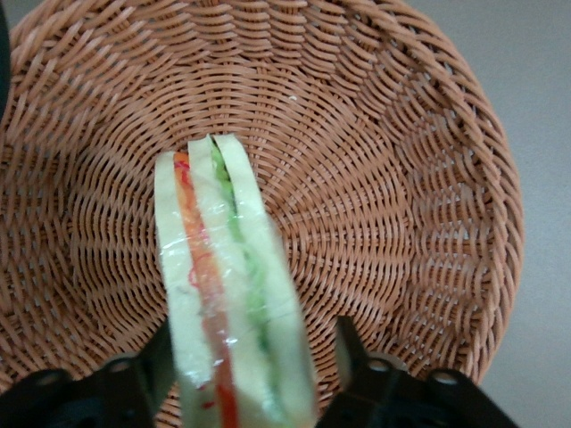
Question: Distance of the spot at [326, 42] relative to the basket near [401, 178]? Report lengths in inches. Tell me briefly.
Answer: About 3.5 inches.

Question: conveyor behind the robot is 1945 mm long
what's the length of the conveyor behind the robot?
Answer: The conveyor is 1945 mm long.

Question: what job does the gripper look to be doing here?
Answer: picking or placing a wrapped sandwich

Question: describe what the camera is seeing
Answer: A wrapped sandwich with red and green fillings sits between black gripper fingers over a round woven basket on a grey surface.

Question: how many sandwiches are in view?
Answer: There is one sandwich.

